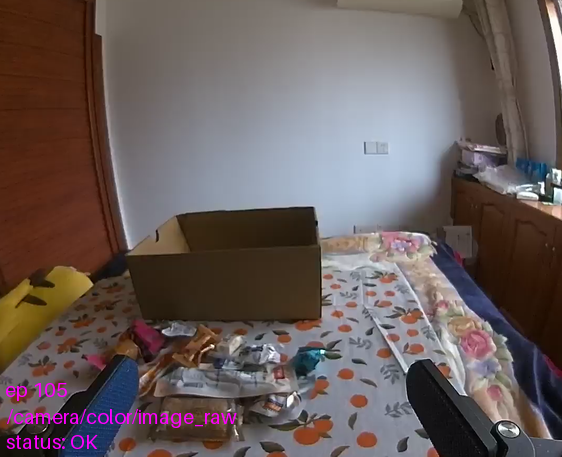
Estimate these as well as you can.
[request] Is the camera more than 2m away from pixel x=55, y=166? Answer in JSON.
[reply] {"result": false}
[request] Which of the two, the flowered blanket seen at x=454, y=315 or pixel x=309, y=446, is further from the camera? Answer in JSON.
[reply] {"result": "flowered blanket seen at x=454, y=315"}
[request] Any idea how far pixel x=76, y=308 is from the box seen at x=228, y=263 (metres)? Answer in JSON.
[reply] {"result_m": 0.372}
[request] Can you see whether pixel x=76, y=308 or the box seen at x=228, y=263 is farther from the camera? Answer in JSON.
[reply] {"result": "pixel x=76, y=308"}
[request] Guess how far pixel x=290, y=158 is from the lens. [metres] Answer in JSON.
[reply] {"result_m": 2.204}
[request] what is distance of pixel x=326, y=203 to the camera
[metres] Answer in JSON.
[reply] {"result_m": 2.279}
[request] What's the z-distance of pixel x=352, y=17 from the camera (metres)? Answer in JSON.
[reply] {"result_m": 1.871}
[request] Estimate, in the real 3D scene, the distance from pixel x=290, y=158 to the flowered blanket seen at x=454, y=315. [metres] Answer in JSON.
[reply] {"result_m": 1.608}
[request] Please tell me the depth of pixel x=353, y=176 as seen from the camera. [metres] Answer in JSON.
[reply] {"result_m": 2.209}
